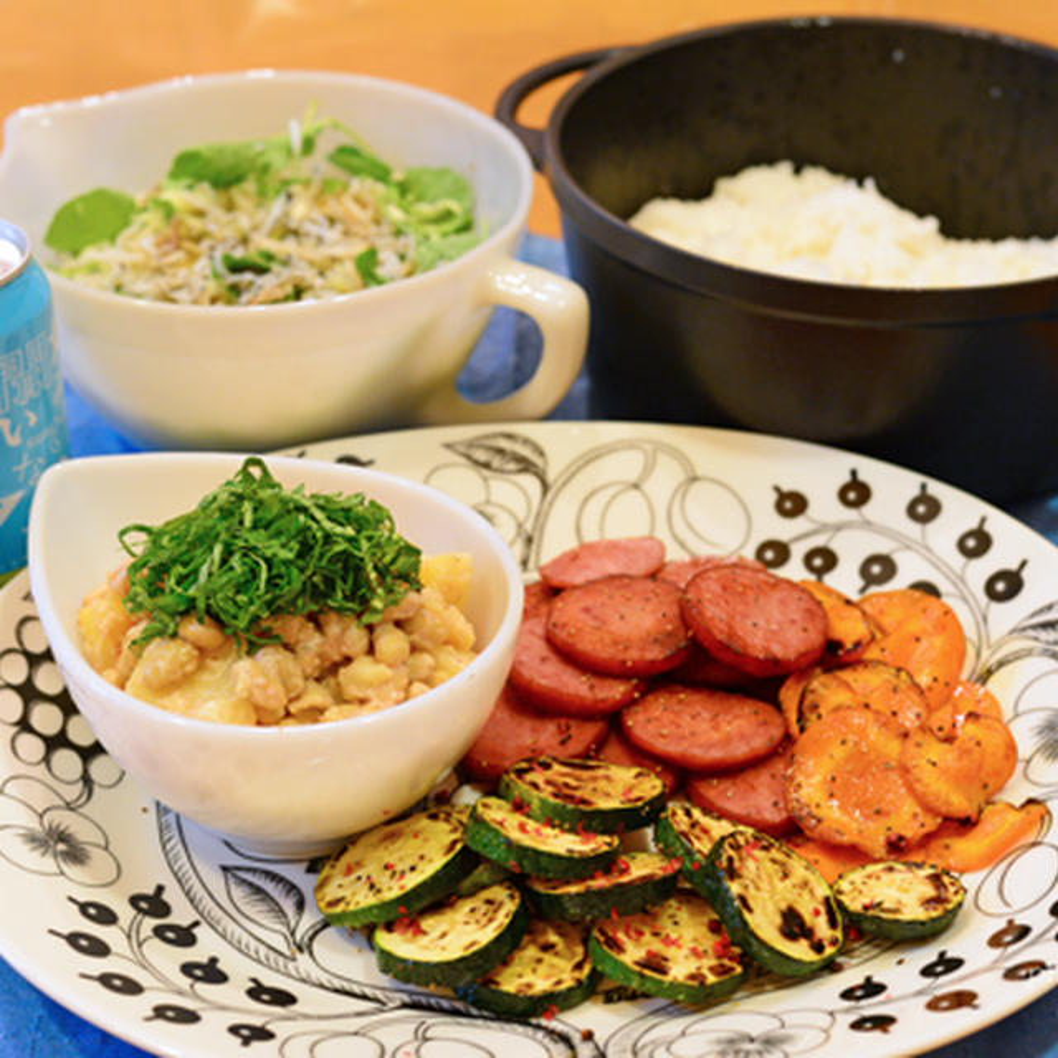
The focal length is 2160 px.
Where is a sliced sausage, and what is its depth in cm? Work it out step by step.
Location: (703, 728)
Endpoints: (622, 719), (784, 734)
Size in pixels = √((784 - 622)² + (734 - 719)²) = 163 px
True size ≈ 3.9 cm
Distance = focal length × true size / size in pixels = 2160 × 3.9 / 163 = 51.7 cm
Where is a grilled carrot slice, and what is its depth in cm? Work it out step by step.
Location: (855, 784)
Endpoints: (810, 724), (903, 848)
Size in pixels = √((903 - 810)² + (848 - 724)²) = 155 px
True size ≈ 3.6 cm
Distance = focal length × true size / size in pixels = 2160 × 3.6 / 155 = 50.2 cm
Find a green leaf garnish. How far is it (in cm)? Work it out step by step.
Location: (266, 559)
Endpoints: (131, 569), (419, 549)
Size in pixels = √((419 - 131)² + (569 - 549)²) = 289 px
True size ≈ 6.5 cm
Distance = focal length × true size / size in pixels = 2160 × 6.5 / 289 = 48.6 cm
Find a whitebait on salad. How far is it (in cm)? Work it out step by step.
Location: (266, 223)
Endpoints: (45, 243), (471, 204)
Size in pixels = √((471 - 45)² + (243 - 204)²) = 428 px
True size ≈ 13.1 cm
Distance = focal length × true size / size in pixels = 2160 × 13.1 / 428 = 66.1 cm
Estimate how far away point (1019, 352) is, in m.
0.576
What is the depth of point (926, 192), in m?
0.734
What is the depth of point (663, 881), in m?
0.465
